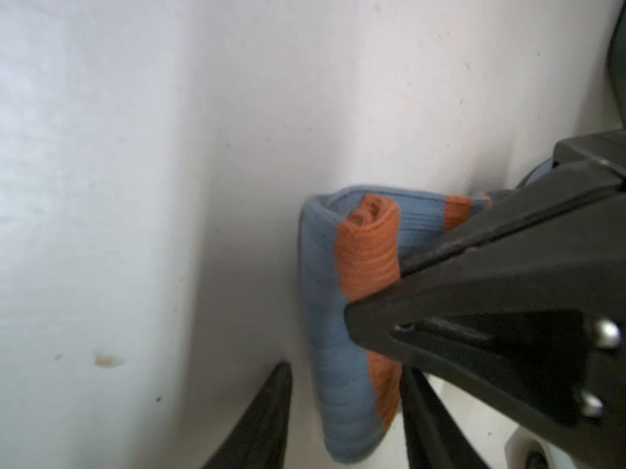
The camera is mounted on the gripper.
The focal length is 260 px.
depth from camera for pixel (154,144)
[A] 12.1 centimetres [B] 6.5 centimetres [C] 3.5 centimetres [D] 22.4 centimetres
B
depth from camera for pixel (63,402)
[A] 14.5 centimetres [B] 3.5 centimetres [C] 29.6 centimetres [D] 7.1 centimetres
D
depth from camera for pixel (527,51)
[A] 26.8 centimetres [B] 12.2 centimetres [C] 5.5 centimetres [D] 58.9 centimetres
B
